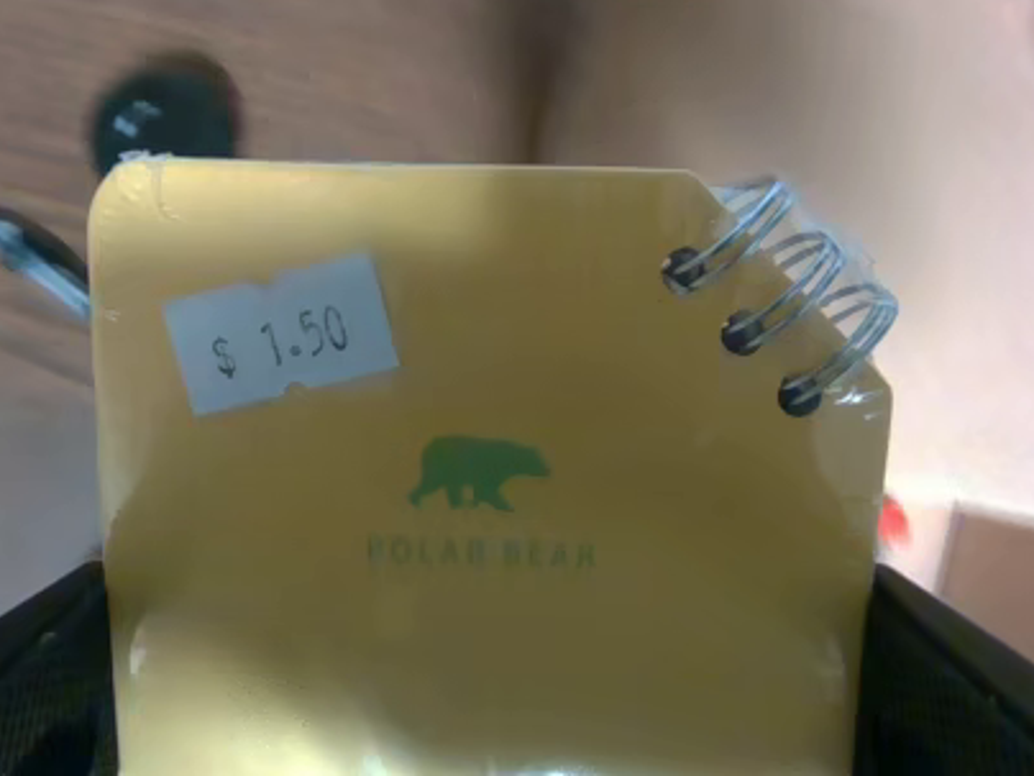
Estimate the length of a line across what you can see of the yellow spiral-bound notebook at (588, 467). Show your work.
True span: about 7.7 cm
Opposite edges: (101, 467), (881, 467)
Apparent span = 881 - 101 = 780 px
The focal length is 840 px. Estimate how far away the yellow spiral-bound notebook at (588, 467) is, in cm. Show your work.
Depth = focal length * true span / apparent span = 840 * 7.7 / 780 = 8.3 cm
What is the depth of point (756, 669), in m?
0.083
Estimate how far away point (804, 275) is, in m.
0.079
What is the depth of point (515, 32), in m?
0.298
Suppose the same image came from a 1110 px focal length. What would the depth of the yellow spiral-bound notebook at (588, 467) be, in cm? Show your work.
Depth = focal length * true span / apparent span = 1110 * 7.7 / 780 = 11.0 cm
